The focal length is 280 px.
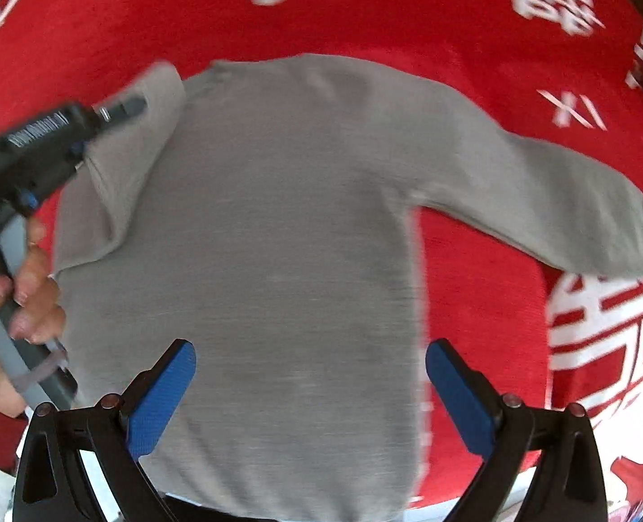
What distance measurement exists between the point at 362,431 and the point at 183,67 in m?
0.444

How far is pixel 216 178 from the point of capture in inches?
9.82

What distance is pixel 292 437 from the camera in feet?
0.631

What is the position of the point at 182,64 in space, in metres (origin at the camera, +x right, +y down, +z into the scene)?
(-0.173, -0.253, 0.249)

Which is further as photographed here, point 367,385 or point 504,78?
point 504,78

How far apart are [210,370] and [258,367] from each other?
4.6 cm

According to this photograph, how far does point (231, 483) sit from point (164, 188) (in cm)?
32.3

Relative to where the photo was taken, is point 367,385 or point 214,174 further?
point 214,174

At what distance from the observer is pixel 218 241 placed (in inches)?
9.16

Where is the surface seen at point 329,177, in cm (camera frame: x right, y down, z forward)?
(0.7, -7.3, 23.0)

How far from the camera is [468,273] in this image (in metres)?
0.210

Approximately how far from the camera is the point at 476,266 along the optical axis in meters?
0.212

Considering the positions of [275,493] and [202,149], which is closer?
[275,493]

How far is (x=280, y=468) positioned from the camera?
192mm

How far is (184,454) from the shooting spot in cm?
20.2

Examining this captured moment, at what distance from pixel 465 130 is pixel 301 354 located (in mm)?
273

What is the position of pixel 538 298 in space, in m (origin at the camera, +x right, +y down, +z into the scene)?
(0.213, 0.036, 0.204)

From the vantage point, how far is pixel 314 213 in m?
0.224

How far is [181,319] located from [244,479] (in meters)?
0.171

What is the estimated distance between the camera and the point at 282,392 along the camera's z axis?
0.198 meters

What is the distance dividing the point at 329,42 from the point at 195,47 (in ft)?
0.547
